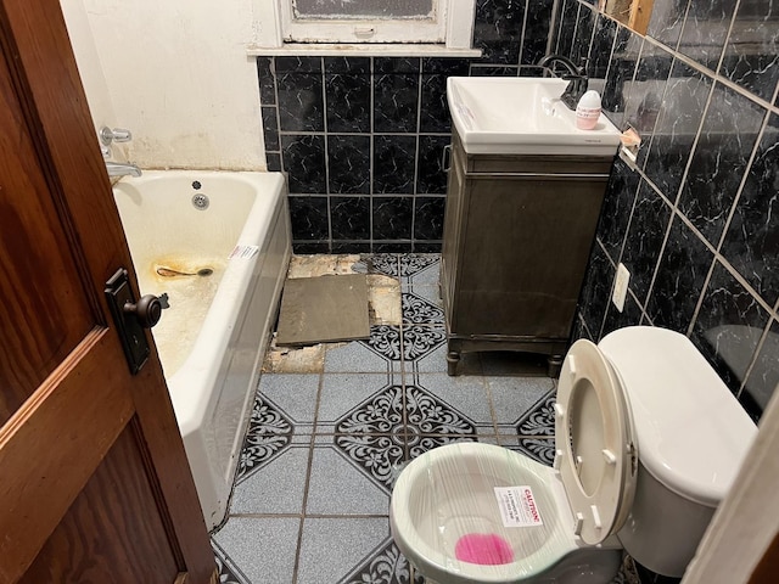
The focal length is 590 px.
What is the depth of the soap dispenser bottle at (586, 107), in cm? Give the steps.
Edges: (591, 89), (586, 130)
Physical size: about 11.5 cm
Size in the image = sqrt((591 - 586)^2 + (130 - 89)^2) = 41 px
Depth = focal length * physical size / size in the image = 590 * 11.5 / 41 = 165.5 cm
